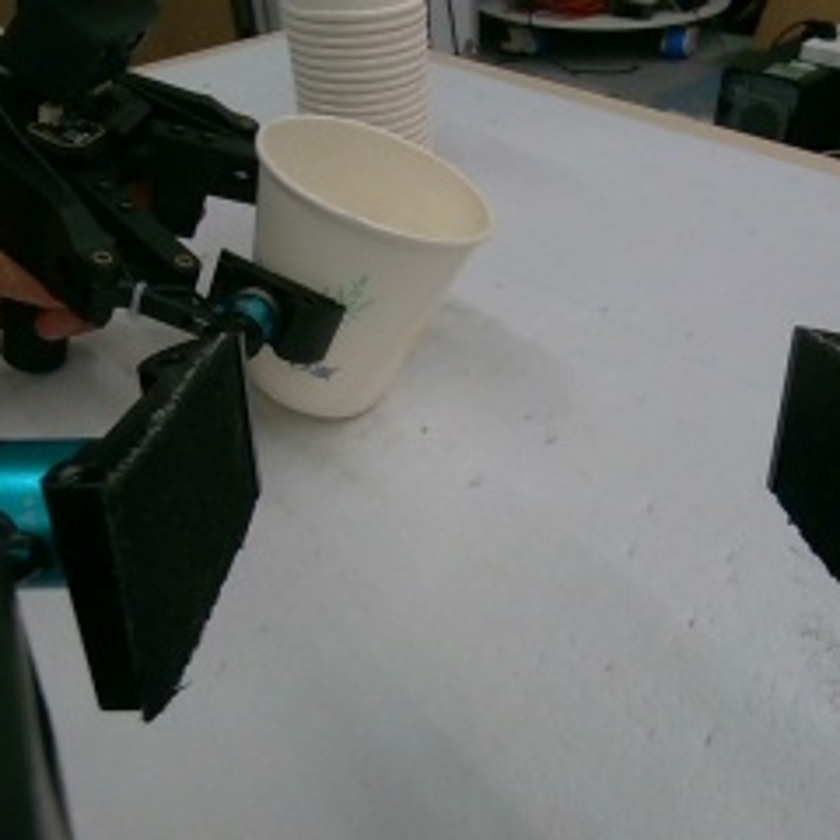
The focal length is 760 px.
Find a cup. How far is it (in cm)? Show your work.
Position in the image: (358, 169)
Endpoints: (365, 412), (374, 129)
Size in the image = √((374 − 365)² + (412 − 129)²) = 283 px
Physical size ≈ 10.0 cm
Distance = focal length × physical size ÷ size in the image = 760 × 10.0 ÷ 283 = 26.9 cm
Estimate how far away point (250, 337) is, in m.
0.22
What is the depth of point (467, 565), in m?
0.23
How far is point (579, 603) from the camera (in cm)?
21.3
